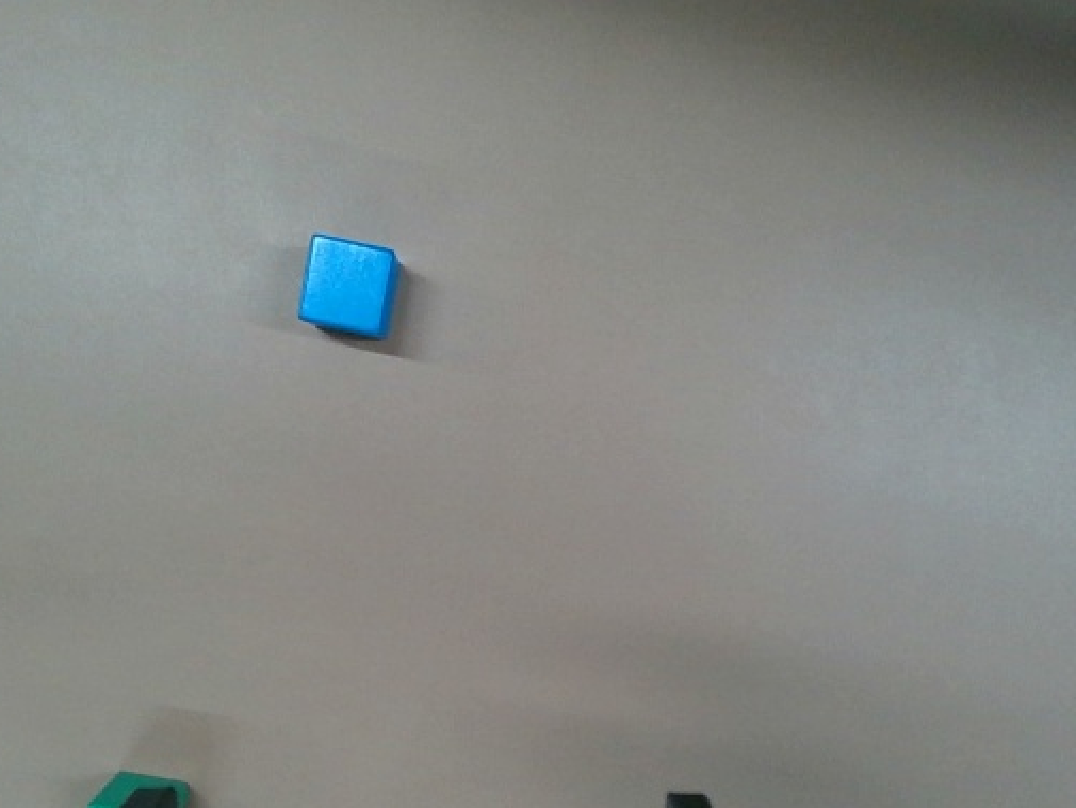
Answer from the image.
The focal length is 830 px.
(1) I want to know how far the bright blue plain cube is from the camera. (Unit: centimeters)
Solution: Depth: 48.5 cm.
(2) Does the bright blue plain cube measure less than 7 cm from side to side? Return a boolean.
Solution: true
